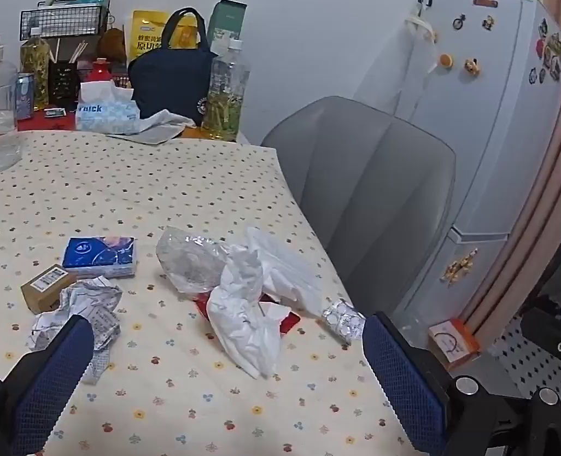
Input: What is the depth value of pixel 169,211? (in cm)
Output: about 43.7 centimeters
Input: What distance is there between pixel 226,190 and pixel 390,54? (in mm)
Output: about 1053 millimeters
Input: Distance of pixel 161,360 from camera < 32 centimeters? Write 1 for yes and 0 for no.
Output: 1
